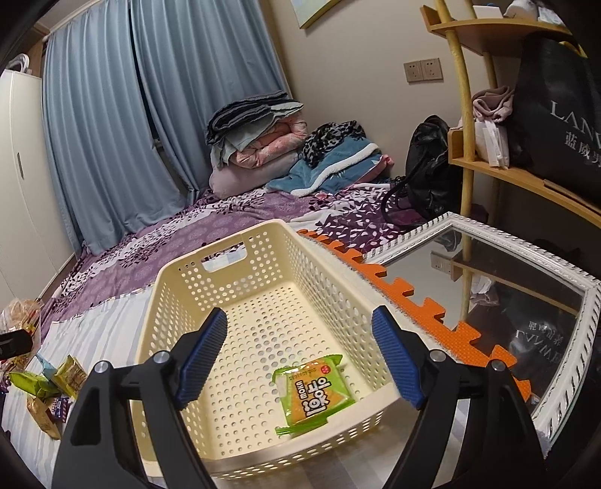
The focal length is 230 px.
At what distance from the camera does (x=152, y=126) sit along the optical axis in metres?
1.109

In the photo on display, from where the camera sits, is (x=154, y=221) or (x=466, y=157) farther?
(x=154, y=221)

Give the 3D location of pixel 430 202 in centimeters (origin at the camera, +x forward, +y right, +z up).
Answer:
(57.5, 37.2, 13.0)

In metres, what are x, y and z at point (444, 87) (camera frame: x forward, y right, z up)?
(0.534, 0.498, 0.551)

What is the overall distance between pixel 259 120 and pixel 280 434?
126.9cm

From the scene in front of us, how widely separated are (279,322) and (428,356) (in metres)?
0.246

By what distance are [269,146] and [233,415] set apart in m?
1.239

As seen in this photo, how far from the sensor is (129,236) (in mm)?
1274

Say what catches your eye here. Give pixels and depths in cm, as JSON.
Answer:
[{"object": "cream basket", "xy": [177, 286], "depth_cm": 30.3}, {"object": "green snack packet", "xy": [314, 391], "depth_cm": 17.3}]

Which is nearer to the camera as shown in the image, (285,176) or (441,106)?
(441,106)

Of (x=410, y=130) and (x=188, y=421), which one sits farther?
(x=410, y=130)

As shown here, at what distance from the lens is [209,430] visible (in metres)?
0.169

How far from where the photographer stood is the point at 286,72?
1.410 metres

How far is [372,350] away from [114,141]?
171.1 cm

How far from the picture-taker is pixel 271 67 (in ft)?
4.229

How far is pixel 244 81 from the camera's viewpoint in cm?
132.8

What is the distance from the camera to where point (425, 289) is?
0.297 m

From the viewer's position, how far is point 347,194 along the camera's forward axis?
0.922m
